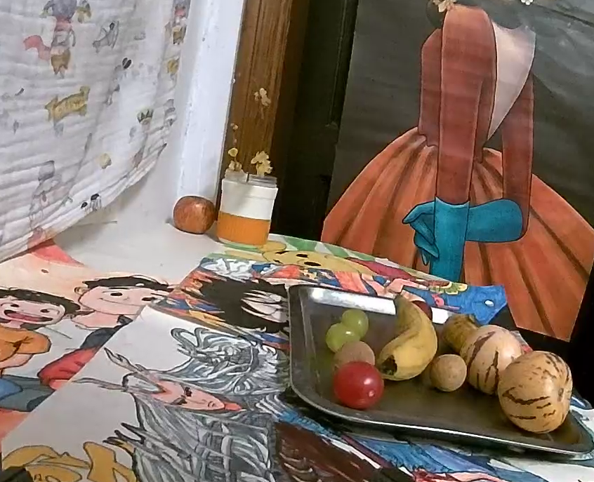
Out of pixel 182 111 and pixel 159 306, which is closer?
pixel 159 306

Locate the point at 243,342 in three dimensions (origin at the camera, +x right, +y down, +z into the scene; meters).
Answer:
(-0.037, 0.072, 0.361)

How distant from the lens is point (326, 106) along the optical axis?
3.416ft

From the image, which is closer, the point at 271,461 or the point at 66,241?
the point at 271,461

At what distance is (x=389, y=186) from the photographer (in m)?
1.045

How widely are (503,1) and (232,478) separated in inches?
43.40

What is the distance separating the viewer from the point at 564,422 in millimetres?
304

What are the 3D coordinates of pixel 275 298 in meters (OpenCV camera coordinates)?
(-0.021, 0.057, 0.512)

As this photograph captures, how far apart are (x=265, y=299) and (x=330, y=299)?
0.245ft

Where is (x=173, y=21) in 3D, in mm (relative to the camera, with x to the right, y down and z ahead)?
(-150, -302, 645)

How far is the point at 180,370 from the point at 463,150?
0.879m

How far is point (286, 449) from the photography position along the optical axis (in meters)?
0.213

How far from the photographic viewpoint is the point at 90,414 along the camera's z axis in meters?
0.206

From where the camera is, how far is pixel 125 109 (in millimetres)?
566

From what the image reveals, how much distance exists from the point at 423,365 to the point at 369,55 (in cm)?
81.6

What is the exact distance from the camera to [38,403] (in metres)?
0.211

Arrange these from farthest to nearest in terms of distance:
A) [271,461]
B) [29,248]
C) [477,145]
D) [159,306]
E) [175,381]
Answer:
[477,145]
[29,248]
[159,306]
[175,381]
[271,461]

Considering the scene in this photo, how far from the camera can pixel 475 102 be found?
3.286ft

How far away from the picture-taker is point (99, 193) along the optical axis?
533mm

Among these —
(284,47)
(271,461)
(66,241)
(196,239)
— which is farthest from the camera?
(284,47)

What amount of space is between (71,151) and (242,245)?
0.348 metres

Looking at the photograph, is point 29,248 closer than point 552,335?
Yes

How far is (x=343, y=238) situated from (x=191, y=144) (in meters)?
0.376
